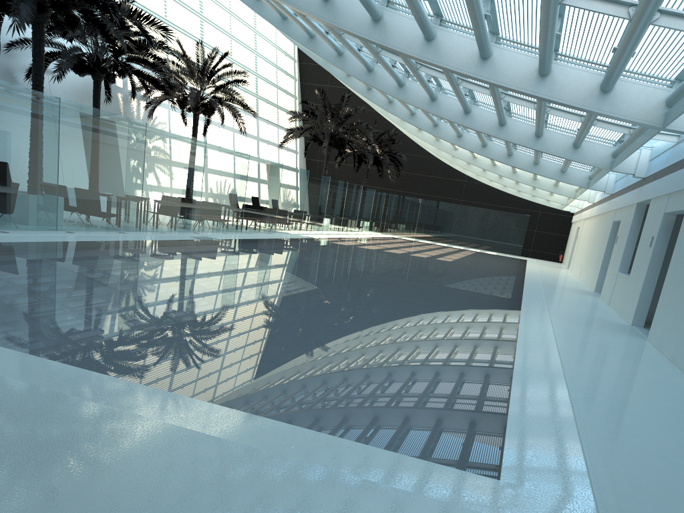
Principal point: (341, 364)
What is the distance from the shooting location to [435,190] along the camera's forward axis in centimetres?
3960

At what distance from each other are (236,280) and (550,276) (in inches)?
651

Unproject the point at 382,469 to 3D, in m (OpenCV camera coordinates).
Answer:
(0.24, 0.63, 3.50)

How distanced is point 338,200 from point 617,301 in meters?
18.0

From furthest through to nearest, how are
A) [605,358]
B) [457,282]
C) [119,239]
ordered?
[457,282] → [119,239] → [605,358]

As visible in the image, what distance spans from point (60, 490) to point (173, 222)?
583 inches

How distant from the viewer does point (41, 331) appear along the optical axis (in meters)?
5.24

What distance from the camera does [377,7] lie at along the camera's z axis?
9.25 metres

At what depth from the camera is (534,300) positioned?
553 inches

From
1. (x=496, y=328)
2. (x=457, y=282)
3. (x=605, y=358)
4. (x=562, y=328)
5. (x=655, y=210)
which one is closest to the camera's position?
(x=605, y=358)

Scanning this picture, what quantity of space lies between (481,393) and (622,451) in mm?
1429

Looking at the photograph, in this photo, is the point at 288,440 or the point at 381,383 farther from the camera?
the point at 381,383

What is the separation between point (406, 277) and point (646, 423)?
32.5 feet

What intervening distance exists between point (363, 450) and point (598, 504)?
1433 millimetres

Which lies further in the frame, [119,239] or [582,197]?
[582,197]

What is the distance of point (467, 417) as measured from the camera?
476cm

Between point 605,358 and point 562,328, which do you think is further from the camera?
point 562,328

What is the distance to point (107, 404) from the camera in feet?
12.4

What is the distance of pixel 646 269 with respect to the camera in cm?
1172

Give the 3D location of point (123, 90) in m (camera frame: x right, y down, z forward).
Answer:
(-8.67, -10.88, 23.09)

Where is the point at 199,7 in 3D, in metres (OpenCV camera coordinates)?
(-6.94, -17.41, 28.33)

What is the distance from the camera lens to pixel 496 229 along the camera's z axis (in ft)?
124

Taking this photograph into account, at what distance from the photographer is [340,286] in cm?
1123
